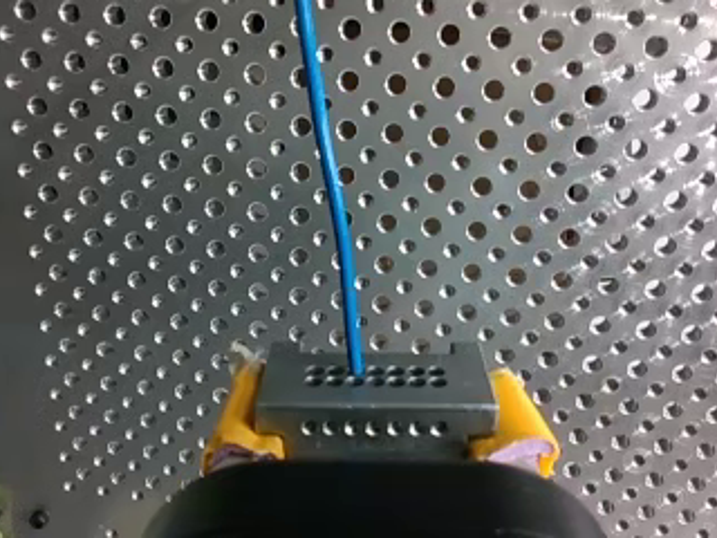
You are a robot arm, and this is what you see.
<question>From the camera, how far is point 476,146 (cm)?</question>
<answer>28.7 cm</answer>
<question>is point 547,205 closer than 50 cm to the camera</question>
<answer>Yes</answer>
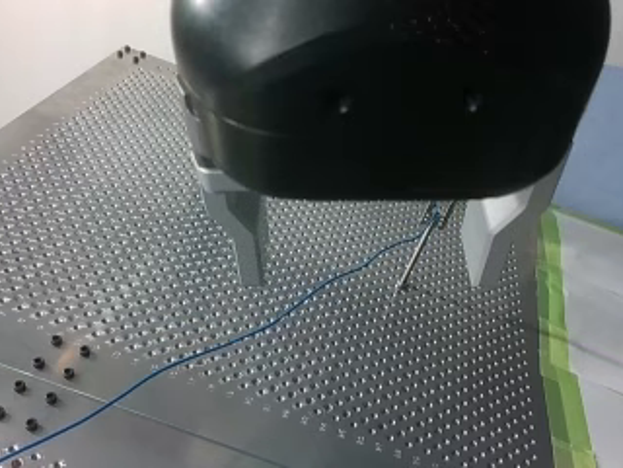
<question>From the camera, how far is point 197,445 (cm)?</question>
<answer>53.9 cm</answer>
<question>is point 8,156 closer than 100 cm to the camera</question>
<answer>Yes</answer>
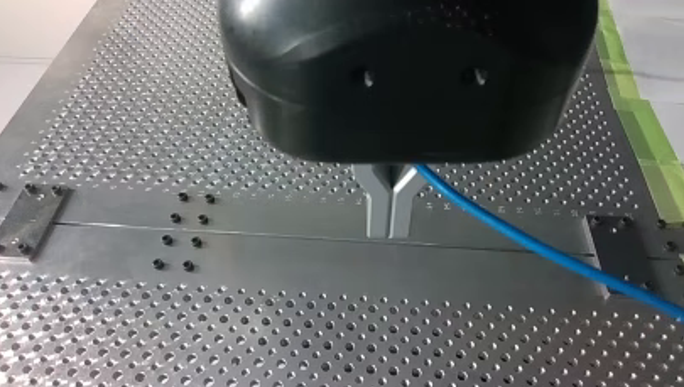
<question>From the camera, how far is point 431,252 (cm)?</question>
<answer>53.3 cm</answer>
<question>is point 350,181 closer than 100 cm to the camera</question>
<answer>Yes</answer>
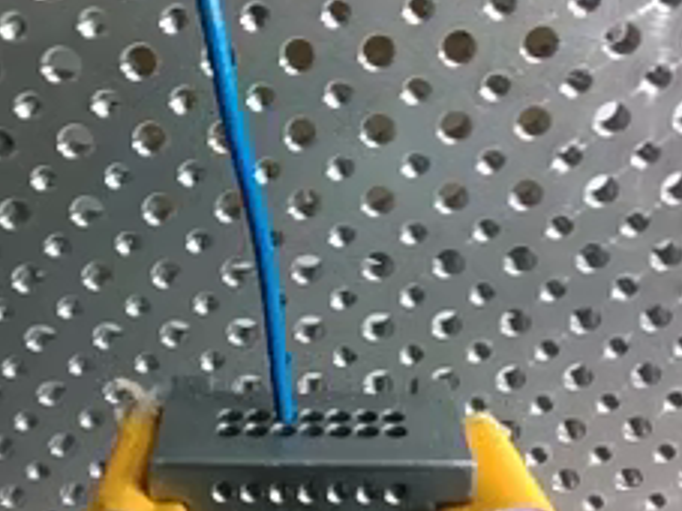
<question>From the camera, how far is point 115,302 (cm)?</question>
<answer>26.0 cm</answer>
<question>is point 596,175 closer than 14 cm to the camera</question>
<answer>No</answer>
